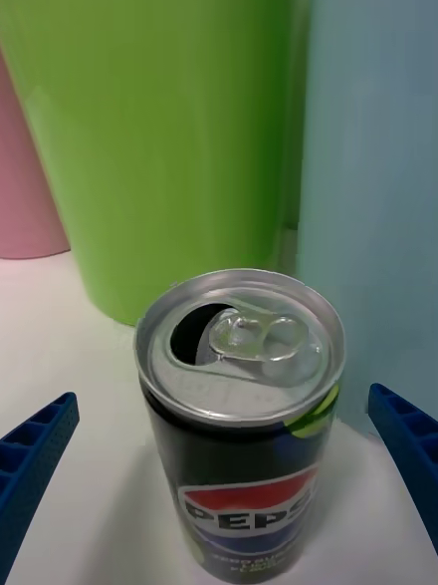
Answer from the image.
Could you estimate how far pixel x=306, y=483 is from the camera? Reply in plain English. The range from the camera to pixel x=306, y=483 is 10.4cm.
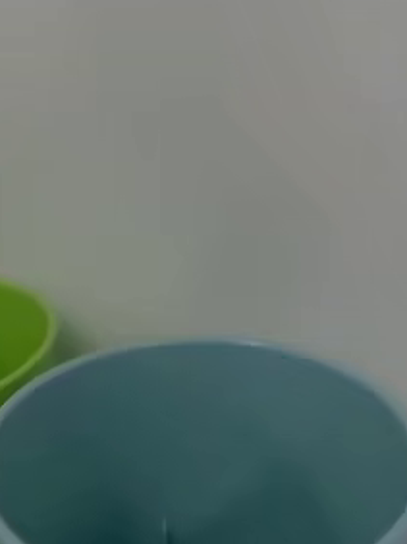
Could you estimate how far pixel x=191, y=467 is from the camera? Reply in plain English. The range from the camera to pixel x=191, y=467 is 36.7cm.
